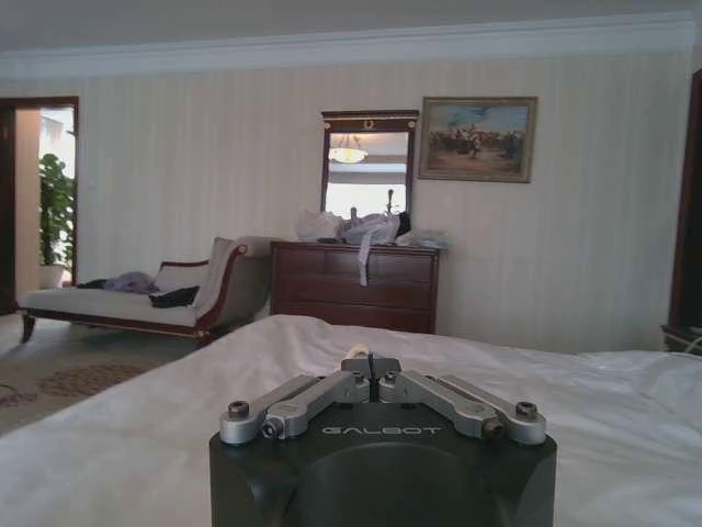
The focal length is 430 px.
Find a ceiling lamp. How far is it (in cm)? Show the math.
Pixel: (342, 153)
Edge pixels: (330, 148), (360, 148)
Span in pixels = 360 − 330 = 30 px
Actual span ≈ 23.2 cm
Distance = focal length × actual span / span in pixels = 430 × 23.2 / 30 = 332.5 cm
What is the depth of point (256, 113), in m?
3.55
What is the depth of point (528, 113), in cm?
308.0
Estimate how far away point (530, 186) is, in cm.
310.6
